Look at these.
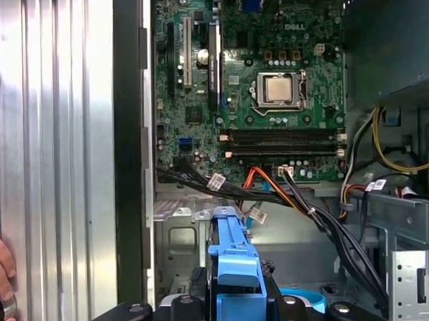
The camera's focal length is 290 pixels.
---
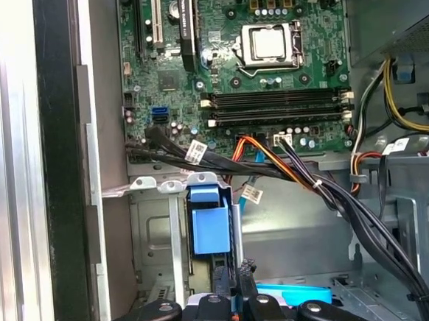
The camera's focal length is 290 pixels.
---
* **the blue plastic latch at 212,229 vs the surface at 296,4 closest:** The blue plastic latch at 212,229
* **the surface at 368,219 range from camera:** 9.4 in
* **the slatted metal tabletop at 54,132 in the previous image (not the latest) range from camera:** 15.2 in
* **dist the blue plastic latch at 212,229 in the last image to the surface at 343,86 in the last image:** 9.2 in
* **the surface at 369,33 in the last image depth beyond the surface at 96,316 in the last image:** 5.4 in
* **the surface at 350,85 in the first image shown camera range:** 15.0 in
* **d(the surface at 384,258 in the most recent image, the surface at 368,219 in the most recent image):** 1.5 in
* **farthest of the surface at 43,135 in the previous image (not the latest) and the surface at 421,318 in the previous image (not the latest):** The surface at 43,135 in the previous image (not the latest)
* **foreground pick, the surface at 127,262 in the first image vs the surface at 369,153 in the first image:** The surface at 127,262 in the first image
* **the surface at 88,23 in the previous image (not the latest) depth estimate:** 15.4 in
